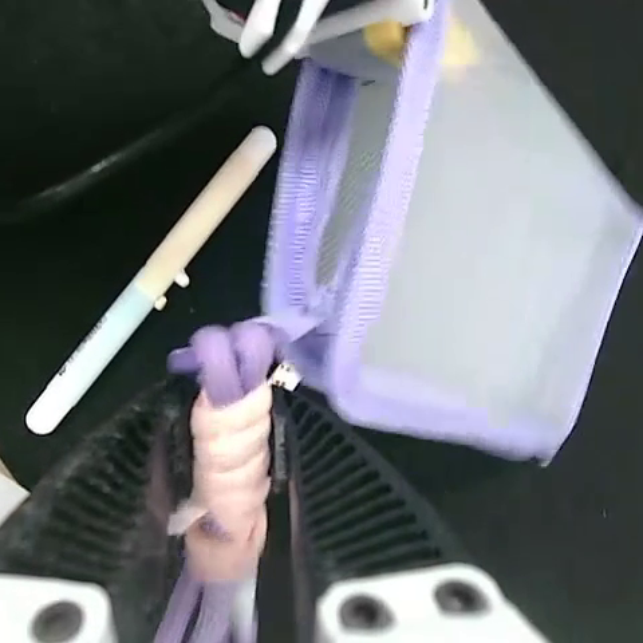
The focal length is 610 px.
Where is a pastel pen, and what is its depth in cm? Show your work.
Pixel: (153, 275)
Edge pixels: (38, 433), (274, 136)
Size in the image = √((274 - 38)² + (433 - 136)²) = 379 px
True size ≈ 14.6 cm
Depth = focal length × true size / size in the image = 610 × 14.6 / 379 = 23.5 cm
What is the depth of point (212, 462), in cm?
12.1
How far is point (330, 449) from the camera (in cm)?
10.8
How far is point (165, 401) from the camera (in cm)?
12.1
